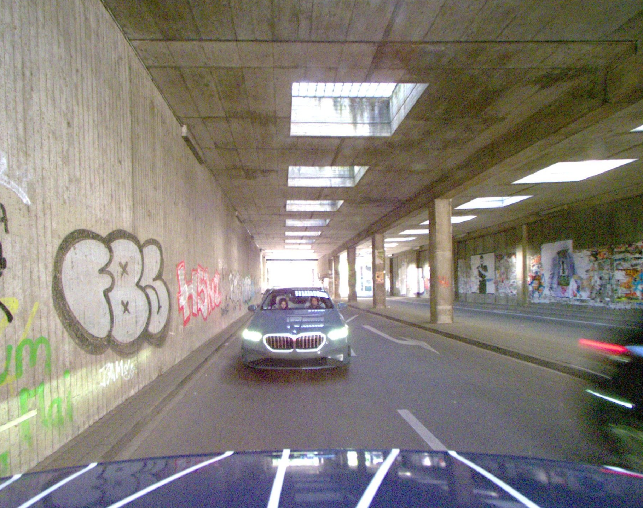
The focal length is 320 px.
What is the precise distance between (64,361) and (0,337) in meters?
0.74

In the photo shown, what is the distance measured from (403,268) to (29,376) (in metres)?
37.0

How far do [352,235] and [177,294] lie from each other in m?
16.9

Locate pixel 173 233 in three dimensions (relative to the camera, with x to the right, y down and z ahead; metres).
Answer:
(-2.90, -0.39, 6.02)

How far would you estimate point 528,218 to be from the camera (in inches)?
744

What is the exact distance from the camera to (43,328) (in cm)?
252

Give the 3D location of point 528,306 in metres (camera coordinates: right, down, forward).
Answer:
(11.17, 2.98, 18.82)

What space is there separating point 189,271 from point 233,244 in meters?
6.92

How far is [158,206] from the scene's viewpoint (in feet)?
17.6

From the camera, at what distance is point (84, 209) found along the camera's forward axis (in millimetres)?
3297

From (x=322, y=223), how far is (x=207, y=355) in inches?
507

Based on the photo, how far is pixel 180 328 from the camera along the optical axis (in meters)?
6.15

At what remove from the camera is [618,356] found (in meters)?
2.43

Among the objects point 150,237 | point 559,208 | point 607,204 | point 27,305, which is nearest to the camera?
point 27,305

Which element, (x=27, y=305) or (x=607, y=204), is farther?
(x=607, y=204)

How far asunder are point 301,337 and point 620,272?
15.1m

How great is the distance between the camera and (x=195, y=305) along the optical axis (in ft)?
24.0

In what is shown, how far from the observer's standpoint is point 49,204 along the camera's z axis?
2764mm

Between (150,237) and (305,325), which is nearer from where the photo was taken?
(150,237)

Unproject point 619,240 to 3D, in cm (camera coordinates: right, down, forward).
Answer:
(1168, -41, 1435)

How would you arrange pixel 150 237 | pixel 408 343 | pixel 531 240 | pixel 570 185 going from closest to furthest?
pixel 150 237 → pixel 408 343 → pixel 570 185 → pixel 531 240

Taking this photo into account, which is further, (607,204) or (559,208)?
(559,208)

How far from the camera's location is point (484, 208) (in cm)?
1610
